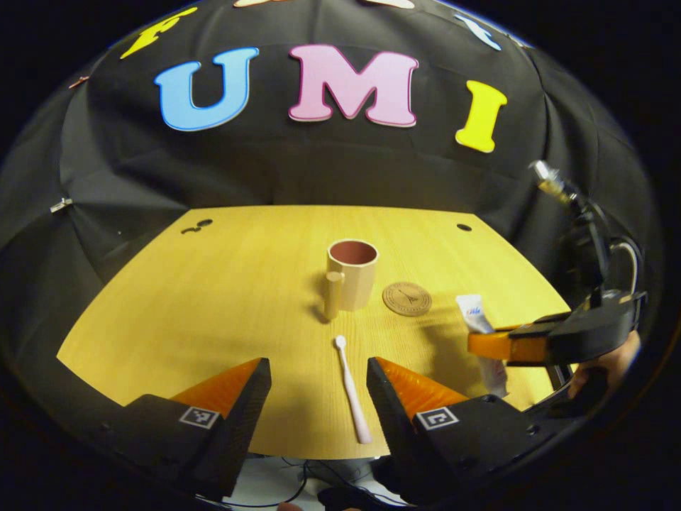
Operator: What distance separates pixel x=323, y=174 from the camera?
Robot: 65.0 cm
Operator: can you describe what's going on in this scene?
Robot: a light wooden table holds a mug, a round coaster and a toothbrush, with a gripper's open jaws in the foreground. on the right, another gripper is holding a white tube. behind the table is a dark cloth backdrop decorated with colourful letters.
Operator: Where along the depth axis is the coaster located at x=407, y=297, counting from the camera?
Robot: 39.5 cm
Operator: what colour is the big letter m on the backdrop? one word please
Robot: pink
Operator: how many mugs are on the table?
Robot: there's just one mug on the table.
